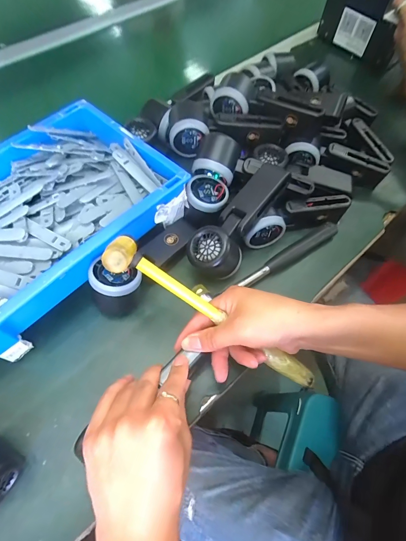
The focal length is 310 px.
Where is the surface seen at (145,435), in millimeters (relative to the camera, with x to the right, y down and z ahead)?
(-43, 124, 227)

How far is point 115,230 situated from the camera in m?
0.366

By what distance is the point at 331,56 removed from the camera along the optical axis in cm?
75.0

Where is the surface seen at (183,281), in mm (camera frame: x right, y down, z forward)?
(-27, 16, 421)

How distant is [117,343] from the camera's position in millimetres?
372

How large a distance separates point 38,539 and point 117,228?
1.033 feet

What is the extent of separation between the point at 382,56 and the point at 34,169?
0.738 metres

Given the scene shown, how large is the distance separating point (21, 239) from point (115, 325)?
14.3 cm

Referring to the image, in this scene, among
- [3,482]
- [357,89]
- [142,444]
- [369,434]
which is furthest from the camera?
[357,89]

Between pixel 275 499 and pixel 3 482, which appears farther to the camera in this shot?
pixel 275 499

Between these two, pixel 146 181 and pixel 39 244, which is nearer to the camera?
pixel 39 244

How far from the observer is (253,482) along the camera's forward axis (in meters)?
0.448

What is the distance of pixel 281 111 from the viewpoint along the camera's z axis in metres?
0.457

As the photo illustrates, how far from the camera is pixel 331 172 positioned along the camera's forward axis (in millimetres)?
480

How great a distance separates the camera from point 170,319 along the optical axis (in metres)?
0.381

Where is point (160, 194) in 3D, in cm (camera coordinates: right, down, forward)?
(-5.1, -9.0, 38.0)

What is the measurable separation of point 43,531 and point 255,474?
0.988 feet

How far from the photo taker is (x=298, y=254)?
1.408ft

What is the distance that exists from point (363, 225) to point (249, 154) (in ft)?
0.686

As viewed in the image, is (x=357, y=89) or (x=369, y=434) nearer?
(x=369, y=434)

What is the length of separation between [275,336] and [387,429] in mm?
324

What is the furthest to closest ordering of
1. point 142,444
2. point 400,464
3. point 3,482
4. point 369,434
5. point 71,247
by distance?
point 369,434 > point 400,464 > point 71,247 > point 3,482 > point 142,444

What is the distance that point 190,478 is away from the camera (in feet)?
1.419
